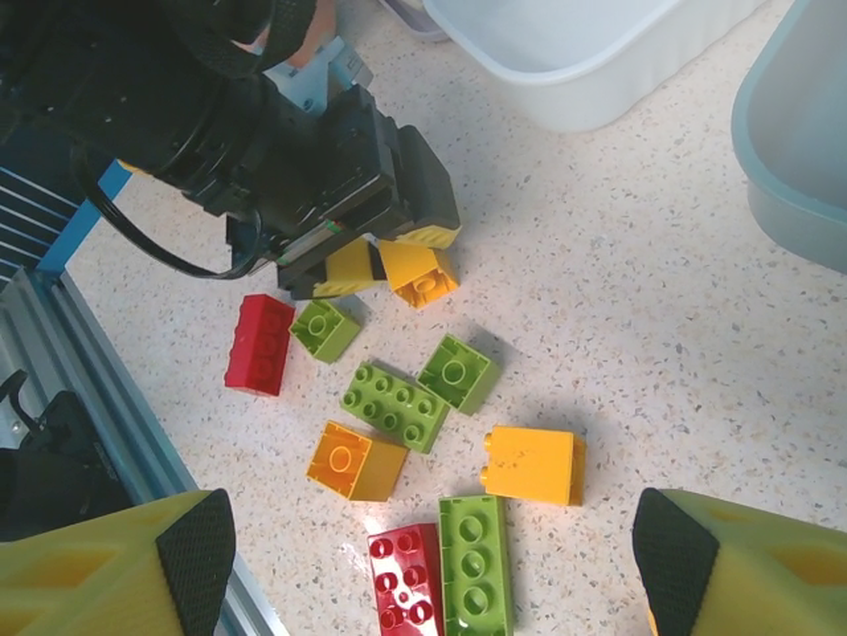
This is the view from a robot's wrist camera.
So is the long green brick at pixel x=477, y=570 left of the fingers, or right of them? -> right
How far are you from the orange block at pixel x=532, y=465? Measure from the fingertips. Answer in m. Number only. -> 0.150
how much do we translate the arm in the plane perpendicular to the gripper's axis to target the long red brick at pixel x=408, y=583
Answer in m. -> left by 0.010 / down by 0.151
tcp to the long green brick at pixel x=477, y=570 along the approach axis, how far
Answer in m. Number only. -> 0.105
